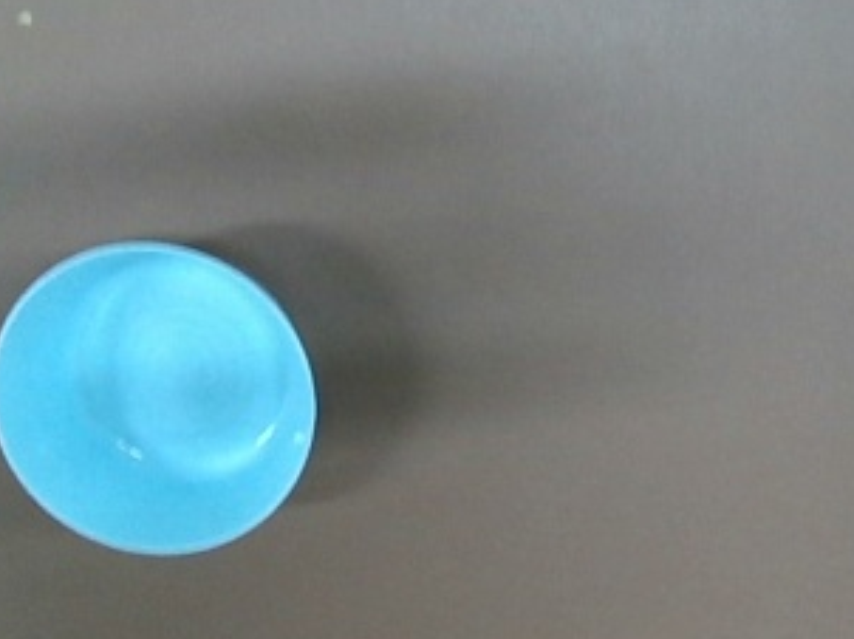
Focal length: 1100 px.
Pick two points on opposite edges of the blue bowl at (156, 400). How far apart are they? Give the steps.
True size ≈ 12.2 cm
Opposite edges: (3, 324), (302, 473)
Apparent size = √((302 − 3)² + (473 − 324)²) = 334 px
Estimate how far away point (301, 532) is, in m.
0.466
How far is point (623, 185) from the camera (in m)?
0.433
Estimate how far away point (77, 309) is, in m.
0.426
